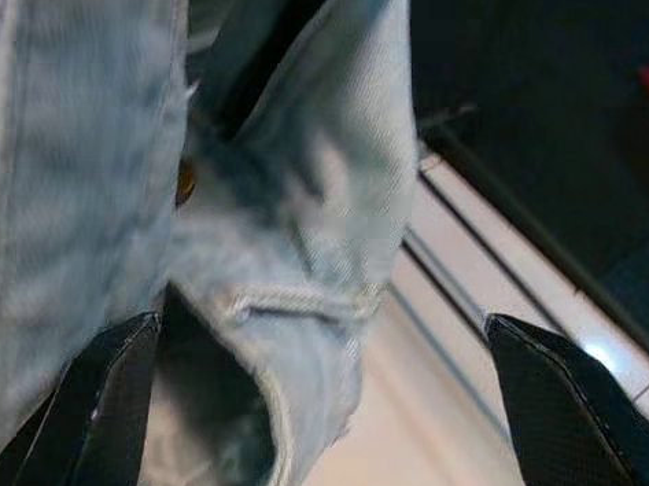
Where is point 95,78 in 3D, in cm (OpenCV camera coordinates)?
(-3.6, -2.6, 8.5)

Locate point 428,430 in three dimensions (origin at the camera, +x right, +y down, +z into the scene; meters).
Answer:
(0.153, 0.278, 0.833)

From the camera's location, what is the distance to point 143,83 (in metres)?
0.098

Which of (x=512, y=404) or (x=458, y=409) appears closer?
(x=512, y=404)

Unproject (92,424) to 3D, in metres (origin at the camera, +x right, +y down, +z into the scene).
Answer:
(-0.032, 0.025, 0.074)

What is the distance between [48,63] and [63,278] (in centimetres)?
3.2

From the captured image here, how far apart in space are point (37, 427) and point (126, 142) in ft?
0.168

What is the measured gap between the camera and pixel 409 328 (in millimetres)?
902

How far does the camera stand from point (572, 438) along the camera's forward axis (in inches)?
3.29

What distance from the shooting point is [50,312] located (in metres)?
0.081

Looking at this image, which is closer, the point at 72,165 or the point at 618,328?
the point at 72,165

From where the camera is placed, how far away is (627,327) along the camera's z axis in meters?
0.950

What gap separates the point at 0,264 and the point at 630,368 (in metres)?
1.010

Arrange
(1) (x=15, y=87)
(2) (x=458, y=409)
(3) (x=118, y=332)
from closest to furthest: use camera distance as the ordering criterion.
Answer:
(1) (x=15, y=87) < (3) (x=118, y=332) < (2) (x=458, y=409)

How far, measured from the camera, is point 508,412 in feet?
0.352

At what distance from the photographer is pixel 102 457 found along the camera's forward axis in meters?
0.075

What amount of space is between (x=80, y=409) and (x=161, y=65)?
0.207 feet

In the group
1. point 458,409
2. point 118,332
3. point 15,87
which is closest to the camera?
point 15,87

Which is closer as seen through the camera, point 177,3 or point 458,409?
point 177,3

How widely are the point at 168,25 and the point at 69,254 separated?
0.045 m

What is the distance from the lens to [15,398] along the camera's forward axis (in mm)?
76

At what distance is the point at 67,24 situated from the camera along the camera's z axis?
0.075 metres
